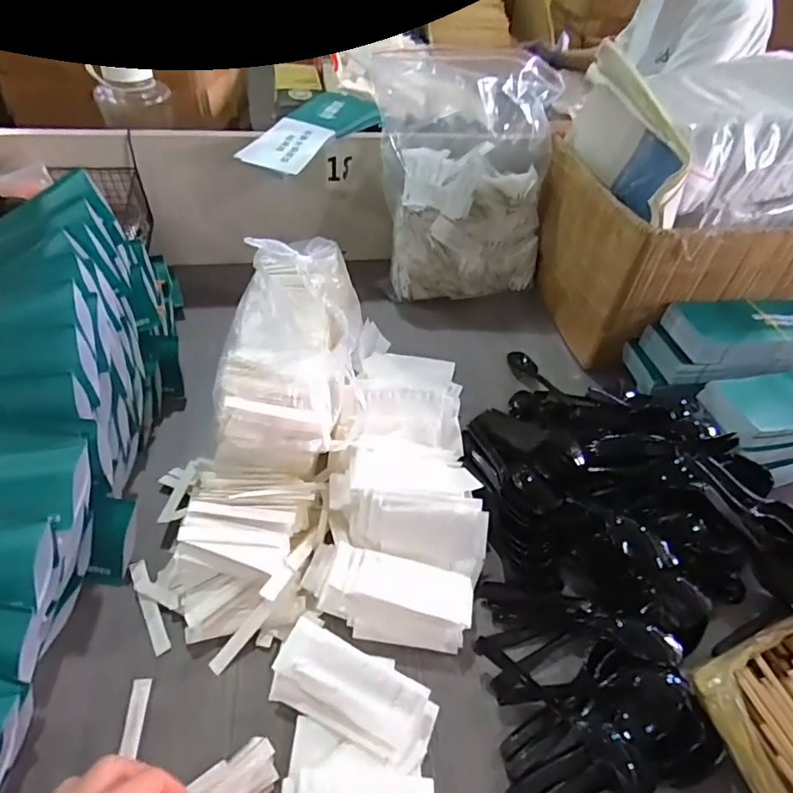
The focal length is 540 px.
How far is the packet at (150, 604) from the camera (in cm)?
47.7
